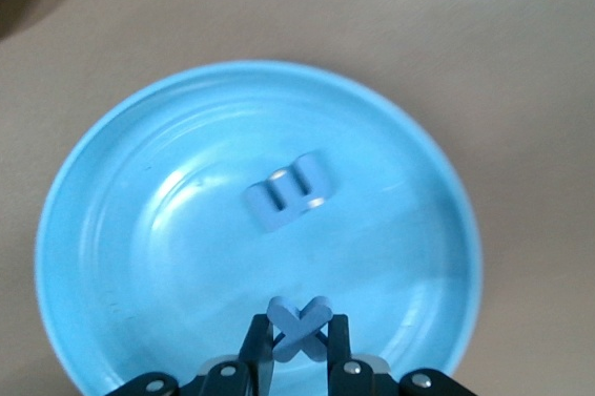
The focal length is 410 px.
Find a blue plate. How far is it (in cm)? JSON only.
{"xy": [161, 249], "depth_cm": 20.0}
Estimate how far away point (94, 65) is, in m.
0.19
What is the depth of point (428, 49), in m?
0.19
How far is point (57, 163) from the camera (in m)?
0.20
